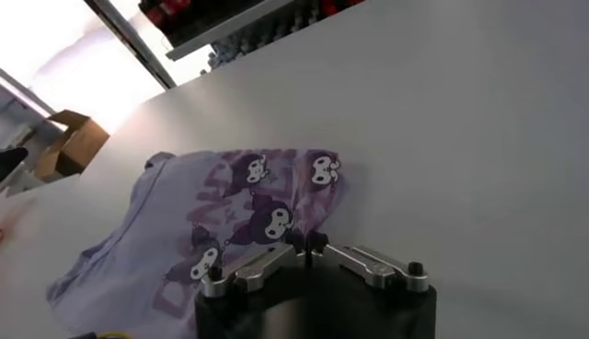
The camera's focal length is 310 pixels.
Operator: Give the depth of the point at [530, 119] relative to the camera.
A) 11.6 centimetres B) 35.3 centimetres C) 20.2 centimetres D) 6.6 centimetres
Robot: C) 20.2 centimetres
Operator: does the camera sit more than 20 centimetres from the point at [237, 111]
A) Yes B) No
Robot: A) Yes
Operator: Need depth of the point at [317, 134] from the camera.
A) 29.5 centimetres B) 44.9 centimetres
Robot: A) 29.5 centimetres
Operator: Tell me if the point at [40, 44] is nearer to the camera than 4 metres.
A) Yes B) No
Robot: A) Yes
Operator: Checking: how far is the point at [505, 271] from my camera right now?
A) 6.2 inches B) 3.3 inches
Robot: A) 6.2 inches
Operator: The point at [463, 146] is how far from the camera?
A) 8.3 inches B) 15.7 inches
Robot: A) 8.3 inches
